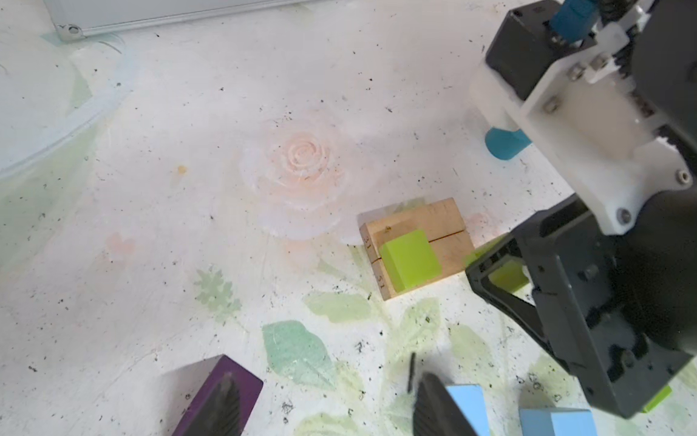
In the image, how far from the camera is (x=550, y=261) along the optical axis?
0.157 metres

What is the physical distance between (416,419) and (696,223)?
0.379ft

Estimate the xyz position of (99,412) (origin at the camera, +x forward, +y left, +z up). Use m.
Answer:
(0.224, 0.133, -0.095)

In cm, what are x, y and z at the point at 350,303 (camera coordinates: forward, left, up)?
(28.1, -0.1, -5.2)

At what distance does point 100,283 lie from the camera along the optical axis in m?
0.242

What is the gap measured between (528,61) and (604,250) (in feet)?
0.248

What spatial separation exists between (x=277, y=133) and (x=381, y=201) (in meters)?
0.092

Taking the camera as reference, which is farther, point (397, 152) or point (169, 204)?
point (397, 152)

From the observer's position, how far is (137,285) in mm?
247

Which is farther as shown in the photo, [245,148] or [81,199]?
[245,148]

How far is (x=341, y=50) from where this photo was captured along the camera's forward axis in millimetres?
347

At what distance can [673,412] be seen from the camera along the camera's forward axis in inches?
12.77

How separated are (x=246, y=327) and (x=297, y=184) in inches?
3.81

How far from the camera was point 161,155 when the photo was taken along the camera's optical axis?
0.901ft

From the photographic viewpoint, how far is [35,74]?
0.267 meters

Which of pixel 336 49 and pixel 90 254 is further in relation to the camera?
pixel 336 49

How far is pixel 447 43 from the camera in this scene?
15.20 inches
